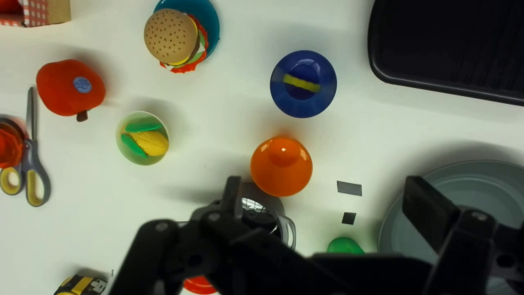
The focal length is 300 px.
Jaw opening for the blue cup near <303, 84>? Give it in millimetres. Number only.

79

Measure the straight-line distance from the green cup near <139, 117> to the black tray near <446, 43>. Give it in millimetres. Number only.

429

